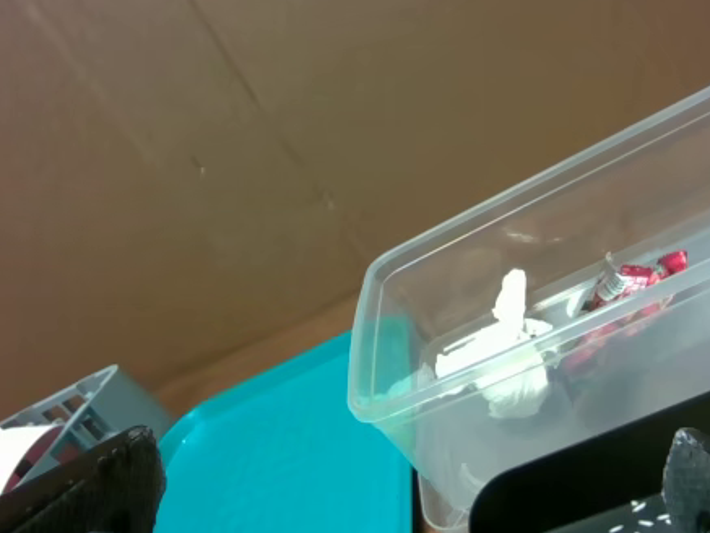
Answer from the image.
Comparing the spot at pixel [455, 442] with the tub at [579, 281], the object at greater depth is the tub at [579, 281].
The distance between the lens and the spot at pixel [385, 428] is 258 mm.
The z-distance from the camera to the spot at pixel [445, 28] is 521 mm.
The spot at pixel [678, 325] lies at roughly 220 mm from the camera.
